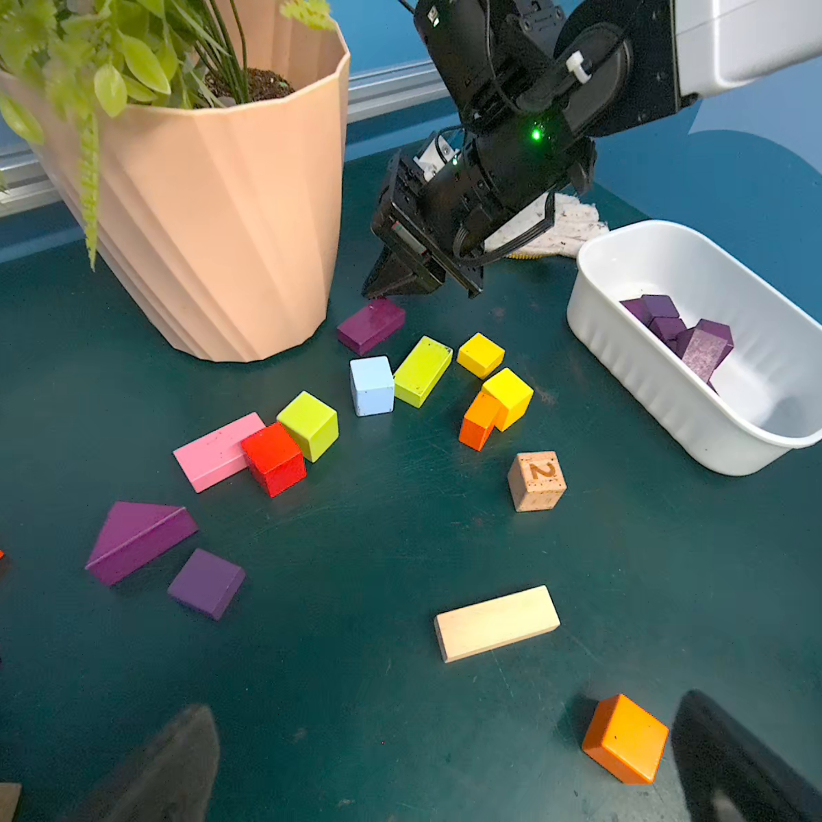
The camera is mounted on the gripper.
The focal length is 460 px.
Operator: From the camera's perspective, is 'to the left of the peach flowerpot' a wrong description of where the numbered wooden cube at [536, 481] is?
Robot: yes
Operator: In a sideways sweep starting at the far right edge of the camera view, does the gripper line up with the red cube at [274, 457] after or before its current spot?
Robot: after
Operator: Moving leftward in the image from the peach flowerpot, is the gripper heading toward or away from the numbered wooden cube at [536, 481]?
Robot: away from
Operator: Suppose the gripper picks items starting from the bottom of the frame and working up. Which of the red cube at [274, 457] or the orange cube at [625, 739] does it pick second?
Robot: the red cube
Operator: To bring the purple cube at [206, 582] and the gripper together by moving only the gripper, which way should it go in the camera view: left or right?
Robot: left
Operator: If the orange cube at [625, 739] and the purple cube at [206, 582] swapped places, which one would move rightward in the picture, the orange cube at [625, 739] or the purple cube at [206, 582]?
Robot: the purple cube
